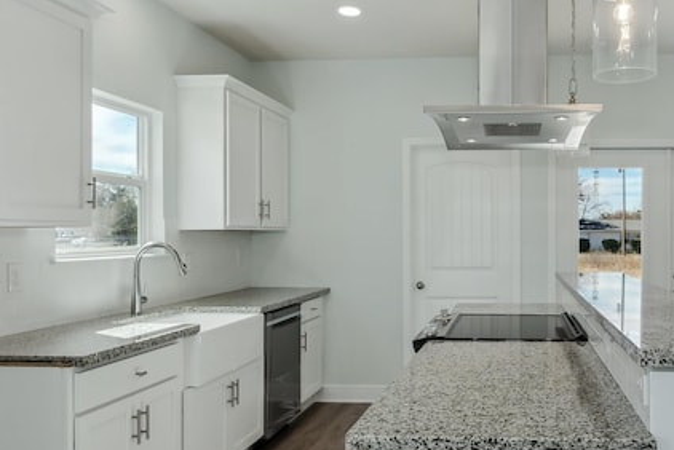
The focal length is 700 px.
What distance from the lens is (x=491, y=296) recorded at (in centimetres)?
541

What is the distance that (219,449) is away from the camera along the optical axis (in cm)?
359

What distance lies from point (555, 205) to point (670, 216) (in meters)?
0.88

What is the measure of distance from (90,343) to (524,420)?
67.8 inches

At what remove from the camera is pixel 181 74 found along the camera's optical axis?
438 centimetres

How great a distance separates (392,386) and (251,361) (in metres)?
2.16

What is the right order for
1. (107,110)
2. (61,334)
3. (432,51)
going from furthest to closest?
(432,51)
(107,110)
(61,334)

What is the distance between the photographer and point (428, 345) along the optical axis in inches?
104

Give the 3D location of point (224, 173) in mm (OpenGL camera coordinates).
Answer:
(-701, 324, -4388)

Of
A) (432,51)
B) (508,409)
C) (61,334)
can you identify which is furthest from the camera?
(432,51)

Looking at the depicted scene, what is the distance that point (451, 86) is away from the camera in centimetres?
545

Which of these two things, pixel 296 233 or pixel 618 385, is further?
pixel 296 233

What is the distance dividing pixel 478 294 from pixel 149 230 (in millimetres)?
2610

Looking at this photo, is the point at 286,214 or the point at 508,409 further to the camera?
the point at 286,214

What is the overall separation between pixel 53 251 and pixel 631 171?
165 inches

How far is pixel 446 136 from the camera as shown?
11.0 feet

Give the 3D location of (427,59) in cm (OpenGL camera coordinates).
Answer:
(71, 130, -547)

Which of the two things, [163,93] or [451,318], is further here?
[163,93]

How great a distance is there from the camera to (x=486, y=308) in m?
3.72

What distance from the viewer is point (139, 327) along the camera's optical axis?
10.4ft

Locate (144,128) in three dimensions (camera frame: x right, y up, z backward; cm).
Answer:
(-113, 57, -415)

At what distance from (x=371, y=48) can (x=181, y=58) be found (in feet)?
4.88

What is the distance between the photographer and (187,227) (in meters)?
4.38
